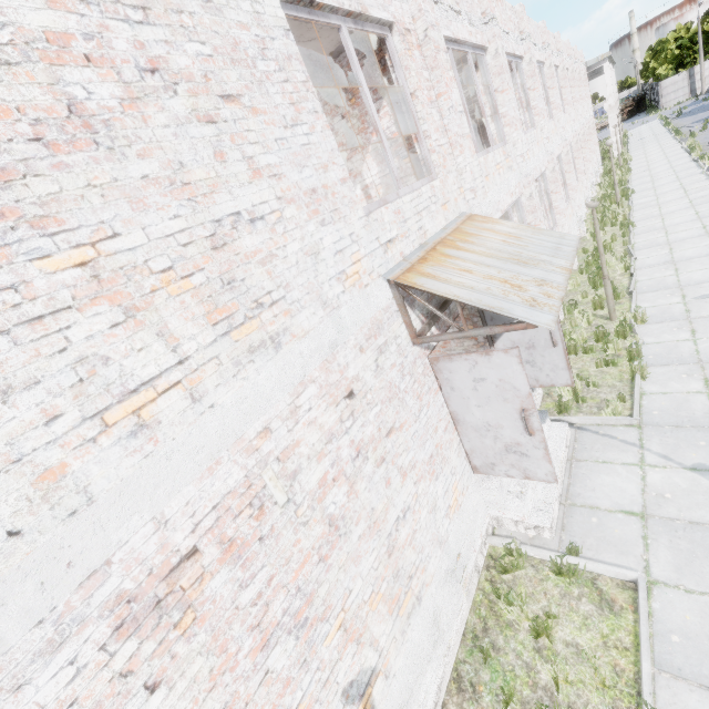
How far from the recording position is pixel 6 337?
69.3 inches

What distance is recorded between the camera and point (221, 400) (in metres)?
2.57

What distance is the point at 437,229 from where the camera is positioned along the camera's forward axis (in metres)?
5.51

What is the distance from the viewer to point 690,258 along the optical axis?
437 inches

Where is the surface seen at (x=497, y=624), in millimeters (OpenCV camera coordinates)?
(1930, 3629, 4770)

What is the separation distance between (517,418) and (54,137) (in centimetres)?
508

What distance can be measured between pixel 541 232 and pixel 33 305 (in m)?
6.31

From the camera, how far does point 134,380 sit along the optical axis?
85.3 inches

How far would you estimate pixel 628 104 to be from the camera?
60.6m

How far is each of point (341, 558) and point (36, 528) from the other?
2364mm

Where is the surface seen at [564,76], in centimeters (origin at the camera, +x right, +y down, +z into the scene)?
(1064, -1407, 1797)

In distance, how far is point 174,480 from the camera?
7.48 feet

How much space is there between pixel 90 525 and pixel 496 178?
918cm

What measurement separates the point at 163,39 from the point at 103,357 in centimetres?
231

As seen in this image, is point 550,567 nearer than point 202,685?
No

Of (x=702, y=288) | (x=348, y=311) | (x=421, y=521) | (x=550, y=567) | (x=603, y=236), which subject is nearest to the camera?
(x=348, y=311)

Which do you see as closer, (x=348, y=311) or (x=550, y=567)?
(x=348, y=311)

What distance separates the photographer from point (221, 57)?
287 cm

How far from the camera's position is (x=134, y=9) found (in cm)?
239

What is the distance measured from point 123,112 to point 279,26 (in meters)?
2.10

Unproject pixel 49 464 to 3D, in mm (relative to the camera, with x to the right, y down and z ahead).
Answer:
(-1578, 570, 1833)

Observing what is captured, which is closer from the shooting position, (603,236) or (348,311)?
(348,311)

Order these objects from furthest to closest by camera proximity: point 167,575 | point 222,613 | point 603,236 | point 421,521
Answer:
1. point 603,236
2. point 421,521
3. point 222,613
4. point 167,575
